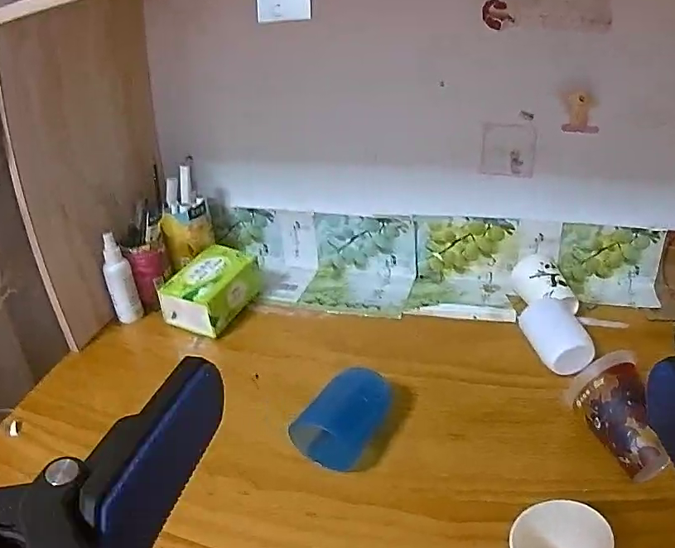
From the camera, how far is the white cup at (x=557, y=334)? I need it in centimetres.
Approx. 52.6cm
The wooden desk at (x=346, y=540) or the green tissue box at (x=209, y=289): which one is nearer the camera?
The wooden desk
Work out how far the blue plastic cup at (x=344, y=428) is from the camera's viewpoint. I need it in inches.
Approx. 17.7in
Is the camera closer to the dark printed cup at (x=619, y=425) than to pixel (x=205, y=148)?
Yes
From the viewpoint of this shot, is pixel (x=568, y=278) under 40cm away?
No
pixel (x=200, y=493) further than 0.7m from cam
No
